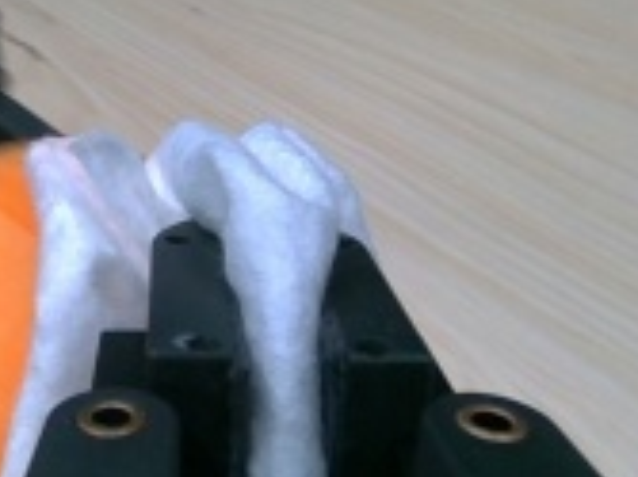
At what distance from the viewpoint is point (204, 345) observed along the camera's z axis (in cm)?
7.5

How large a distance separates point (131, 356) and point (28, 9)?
405mm

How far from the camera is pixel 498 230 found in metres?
0.30

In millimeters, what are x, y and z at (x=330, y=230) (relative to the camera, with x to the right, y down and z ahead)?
(1, -1, 93)

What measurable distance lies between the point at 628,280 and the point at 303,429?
0.733ft

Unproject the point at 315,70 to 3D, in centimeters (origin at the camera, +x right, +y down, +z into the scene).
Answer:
(-0.3, -7.6, 38.0)

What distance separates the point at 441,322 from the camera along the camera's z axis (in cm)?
27.1

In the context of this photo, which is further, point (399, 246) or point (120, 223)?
point (399, 246)

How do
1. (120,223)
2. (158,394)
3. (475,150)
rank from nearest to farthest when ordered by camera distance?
1. (158,394)
2. (120,223)
3. (475,150)

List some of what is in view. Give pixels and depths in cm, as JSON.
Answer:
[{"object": "white wipe", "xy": [257, 265], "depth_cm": 8.7}]

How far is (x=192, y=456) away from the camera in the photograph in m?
0.07

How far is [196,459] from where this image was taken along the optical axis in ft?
0.24

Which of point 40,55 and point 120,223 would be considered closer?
point 120,223

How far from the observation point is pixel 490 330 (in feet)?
0.88

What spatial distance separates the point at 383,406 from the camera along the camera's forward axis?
7.7 cm

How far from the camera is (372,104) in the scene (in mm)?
358

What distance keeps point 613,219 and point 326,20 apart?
0.576 ft

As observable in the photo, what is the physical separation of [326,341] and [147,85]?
1.031 ft
